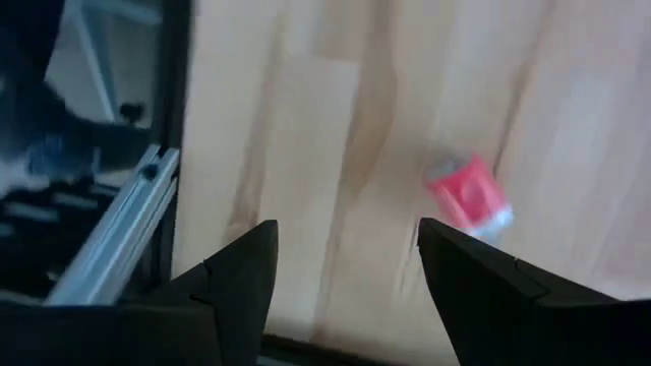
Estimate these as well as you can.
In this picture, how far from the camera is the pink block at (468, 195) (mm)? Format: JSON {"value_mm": 155}
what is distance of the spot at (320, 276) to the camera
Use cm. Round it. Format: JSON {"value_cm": 20}
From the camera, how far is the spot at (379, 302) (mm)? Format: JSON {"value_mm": 200}
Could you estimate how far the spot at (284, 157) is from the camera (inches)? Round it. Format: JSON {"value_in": 8}
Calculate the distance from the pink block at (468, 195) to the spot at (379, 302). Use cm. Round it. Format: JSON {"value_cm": 9}
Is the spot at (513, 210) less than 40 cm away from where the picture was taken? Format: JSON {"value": true}
